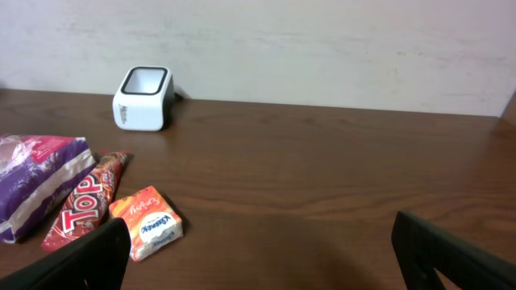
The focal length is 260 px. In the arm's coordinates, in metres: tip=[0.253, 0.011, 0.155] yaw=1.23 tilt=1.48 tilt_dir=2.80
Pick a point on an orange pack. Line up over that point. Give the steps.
Orange pack: pixel (151, 218)
Where the gripper would land: below the image
Error right in the image ≈ -0.102 m
Error up in the image ≈ 0.127 m
Image right, in the arm's axes = (cos(yaw), sin(yaw)) = (cos(1.23), sin(1.23)) = (0.334, 0.942)
Image up, in the arm's axes = (-sin(yaw), cos(yaw)) = (-0.942, 0.334)
Move = error right * image right + error up * image up = -0.102 * (0.334, 0.942) + 0.127 * (-0.942, 0.334) = (-0.154, -0.054) m
New position = tip + move = (0.253, 0.011) + (-0.154, -0.054) = (0.099, -0.043) m
Distance to move = sqrt((-0.154)^2 + (-0.054)^2) = 0.163 m
Lined up already (within 0.02 m)? 0.163 >= 0.02, so no
